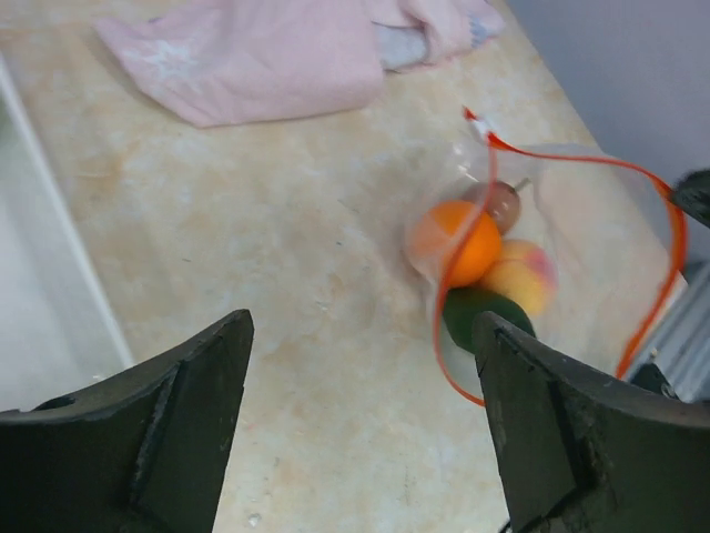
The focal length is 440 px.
(1) Lateral offset, tool tip to the orange fruit seen at (433, 243)? Give it in cm. Number only. Count right as positive.
Solution: +6.1
(2) How far apart sideways are the gripper tips and the pink cloth seen at (223, 61), and in what direction? Give it in cm. Number only. Use signs: + is right.
Solution: -11.6
(3) What's the approach-axis offset to the pink cloth seen at (223, 61) from the fingertips? Give it in cm. Number only.
Solution: 27.2
